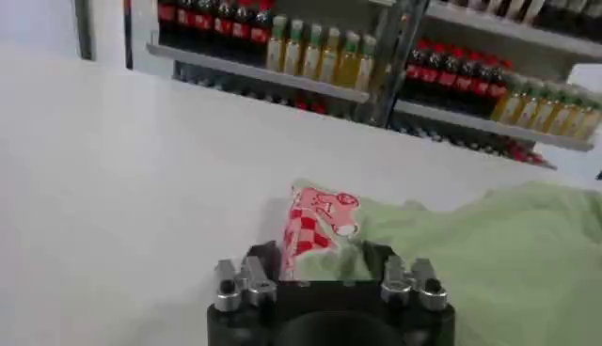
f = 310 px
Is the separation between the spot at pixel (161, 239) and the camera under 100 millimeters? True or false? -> false
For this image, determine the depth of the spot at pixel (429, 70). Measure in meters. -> 1.219 meters
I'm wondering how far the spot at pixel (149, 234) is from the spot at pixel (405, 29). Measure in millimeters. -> 1103 millimeters
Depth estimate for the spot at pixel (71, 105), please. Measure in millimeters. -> 379 millimeters
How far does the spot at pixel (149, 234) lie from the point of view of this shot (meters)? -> 0.220 meters
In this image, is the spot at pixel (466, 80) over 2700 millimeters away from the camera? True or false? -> false
